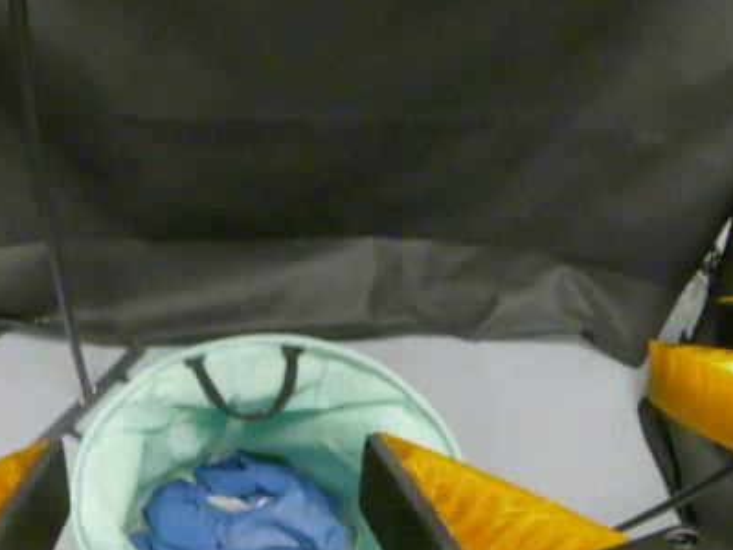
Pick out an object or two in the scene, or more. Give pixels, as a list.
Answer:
- blue clothes [241, 532]
- dark cable [26, 78]

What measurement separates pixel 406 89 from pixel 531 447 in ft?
2.50

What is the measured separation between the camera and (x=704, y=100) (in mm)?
780

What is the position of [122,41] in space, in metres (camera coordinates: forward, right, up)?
(0.594, -0.279, 0.311)

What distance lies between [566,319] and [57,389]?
1.01 metres

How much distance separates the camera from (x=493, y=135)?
0.84 metres

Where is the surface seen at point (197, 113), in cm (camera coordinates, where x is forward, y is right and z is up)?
(69.8, -21.2, 23.4)

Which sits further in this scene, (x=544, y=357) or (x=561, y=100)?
(x=544, y=357)

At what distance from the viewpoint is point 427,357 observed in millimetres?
1154

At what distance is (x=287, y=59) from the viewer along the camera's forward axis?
0.67m

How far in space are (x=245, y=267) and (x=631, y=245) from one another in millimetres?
707

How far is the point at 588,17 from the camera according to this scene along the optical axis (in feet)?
2.33

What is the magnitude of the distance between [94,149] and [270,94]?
255 millimetres

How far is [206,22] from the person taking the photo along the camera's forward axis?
602 mm

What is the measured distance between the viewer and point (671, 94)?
0.78 m

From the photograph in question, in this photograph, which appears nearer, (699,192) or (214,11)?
(214,11)

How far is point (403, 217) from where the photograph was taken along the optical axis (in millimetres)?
947

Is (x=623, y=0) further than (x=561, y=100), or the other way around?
(x=561, y=100)
